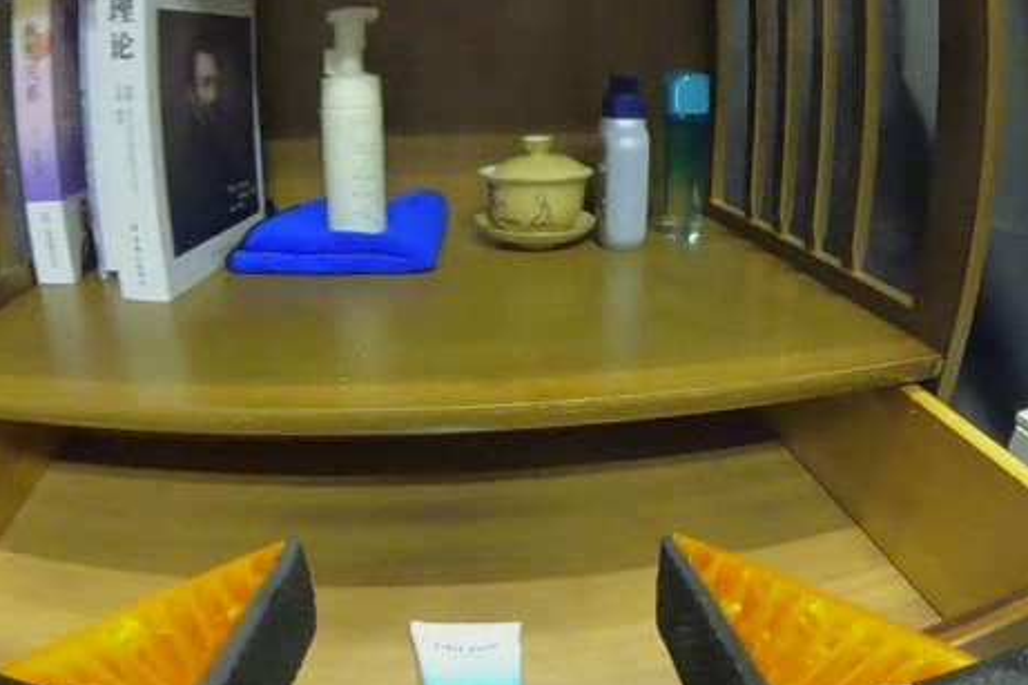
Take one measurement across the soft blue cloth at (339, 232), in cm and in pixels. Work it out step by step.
Physical size ≈ 13.4 cm
Edges: (250, 232), (444, 232)
Apparent size = 444 − 250 = 194 px
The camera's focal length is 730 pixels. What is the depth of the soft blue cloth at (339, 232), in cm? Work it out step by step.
Distance from the camera = focal length × physical size ÷ apparent size = 730 × 13.4 ÷ 194 = 50.4 cm
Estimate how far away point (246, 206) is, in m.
0.525
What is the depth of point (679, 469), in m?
0.416
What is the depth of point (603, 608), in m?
0.299
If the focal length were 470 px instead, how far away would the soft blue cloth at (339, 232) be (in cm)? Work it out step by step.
Distance from the camera = focal length × physical size ÷ apparent size = 470 × 13.4 ÷ 194 = 32.5 cm
